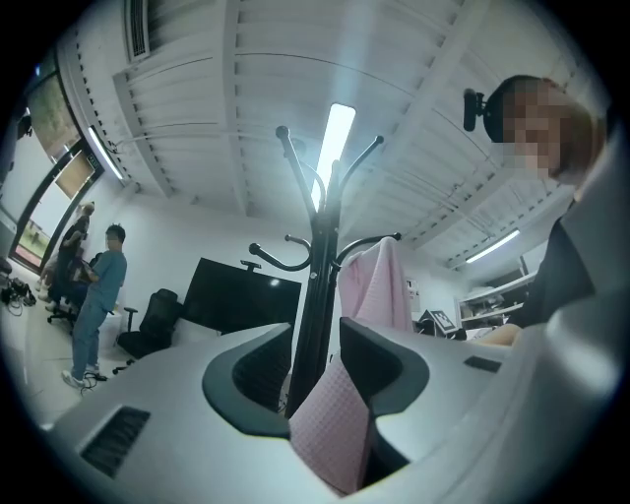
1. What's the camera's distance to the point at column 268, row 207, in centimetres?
about 239.1 centimetres
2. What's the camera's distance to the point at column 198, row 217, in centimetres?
about 216.9 centimetres
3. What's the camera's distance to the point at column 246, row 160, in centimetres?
about 165.2 centimetres
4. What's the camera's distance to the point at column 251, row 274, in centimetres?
about 156.5 centimetres
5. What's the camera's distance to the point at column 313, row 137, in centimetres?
about 135.2 centimetres
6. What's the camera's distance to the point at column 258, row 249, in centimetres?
about 25.3 centimetres
